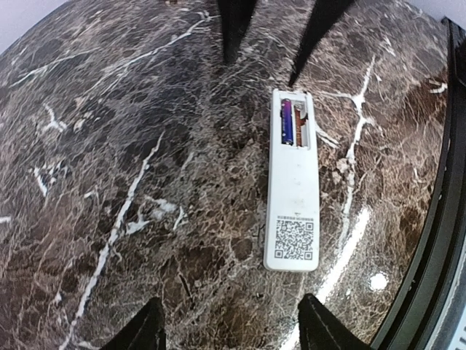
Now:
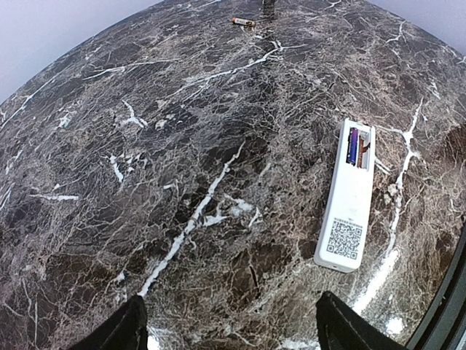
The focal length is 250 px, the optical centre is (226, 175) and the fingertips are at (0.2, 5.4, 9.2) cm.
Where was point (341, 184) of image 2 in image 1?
[280, 172]
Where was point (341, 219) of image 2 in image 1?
[286, 215]
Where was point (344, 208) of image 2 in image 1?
[288, 201]
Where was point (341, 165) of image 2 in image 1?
[276, 148]
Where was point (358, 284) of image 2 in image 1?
[307, 281]
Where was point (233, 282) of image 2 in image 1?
[164, 294]
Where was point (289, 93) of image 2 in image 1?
[215, 67]
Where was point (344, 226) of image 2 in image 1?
[291, 224]
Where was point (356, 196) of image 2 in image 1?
[300, 183]
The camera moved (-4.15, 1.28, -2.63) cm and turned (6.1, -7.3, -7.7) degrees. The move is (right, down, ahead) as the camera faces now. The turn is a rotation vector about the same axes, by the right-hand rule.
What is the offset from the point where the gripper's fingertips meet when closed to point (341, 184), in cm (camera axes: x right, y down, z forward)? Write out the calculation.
In image 1: (280, 172)
Lens distortion: too large to triangulate
Depth ≈ 19.5 cm
Right of the camera ≈ 9.7 cm
Down from the camera ≈ 0.7 cm
Offset = (right, down, depth) − fingertips = (9.7, 0.7, 19.5) − (0.2, 5.4, 9.2) = (9.5, -4.7, 10.3) cm
Would closing now pinch that exact spot? no
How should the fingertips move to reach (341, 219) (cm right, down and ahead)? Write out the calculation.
In image 1: (286, 215)
Lens distortion: too large to triangulate
Depth ≈ 18.0 cm
Right of the camera ≈ 9.0 cm
Down from the camera ≈ 3.4 cm
Offset = (right, down, depth) − fingertips = (9.0, 3.4, 18.0) − (0.2, 5.4, 9.2) = (8.8, -2.0, 8.8) cm
Would closing now pinch that exact spot? no
